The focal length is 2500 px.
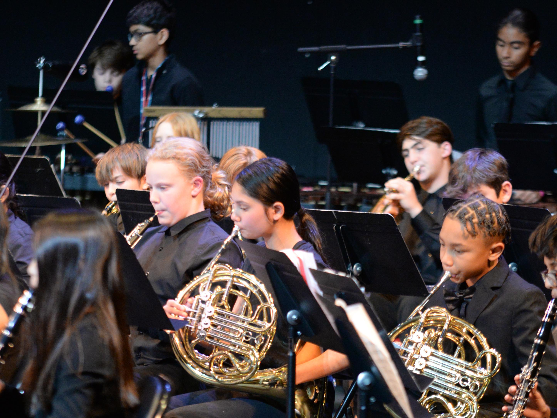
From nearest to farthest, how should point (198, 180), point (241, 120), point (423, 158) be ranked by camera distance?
1. point (198, 180)
2. point (423, 158)
3. point (241, 120)

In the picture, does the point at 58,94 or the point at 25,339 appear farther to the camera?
the point at 58,94

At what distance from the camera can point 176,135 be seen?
37.8 feet

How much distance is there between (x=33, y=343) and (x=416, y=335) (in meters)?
1.87

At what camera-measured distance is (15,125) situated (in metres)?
16.3

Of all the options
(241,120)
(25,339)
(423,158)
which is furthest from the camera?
(241,120)

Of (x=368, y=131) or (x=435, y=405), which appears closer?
(x=435, y=405)

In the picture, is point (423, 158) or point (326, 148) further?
point (326, 148)

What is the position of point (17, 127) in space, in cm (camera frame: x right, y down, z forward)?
(-170, -53, 1636)

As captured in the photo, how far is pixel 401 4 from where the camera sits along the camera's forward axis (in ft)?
58.9

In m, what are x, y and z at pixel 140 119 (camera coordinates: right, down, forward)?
(-0.80, -0.52, 14.66)

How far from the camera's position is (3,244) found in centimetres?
625

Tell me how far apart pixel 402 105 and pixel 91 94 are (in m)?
1.96

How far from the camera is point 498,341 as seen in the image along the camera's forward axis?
24.2 ft

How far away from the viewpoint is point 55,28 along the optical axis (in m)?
20.2

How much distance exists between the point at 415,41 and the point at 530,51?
873 mm

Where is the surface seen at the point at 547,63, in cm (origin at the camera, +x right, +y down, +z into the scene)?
(183, -99, 1700)

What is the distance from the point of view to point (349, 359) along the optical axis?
6040 millimetres

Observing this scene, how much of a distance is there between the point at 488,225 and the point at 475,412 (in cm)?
76

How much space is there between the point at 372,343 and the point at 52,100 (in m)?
7.26

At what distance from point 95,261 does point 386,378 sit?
72 cm

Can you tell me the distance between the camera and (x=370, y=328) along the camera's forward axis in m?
5.49

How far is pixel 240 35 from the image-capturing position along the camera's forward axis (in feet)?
62.7
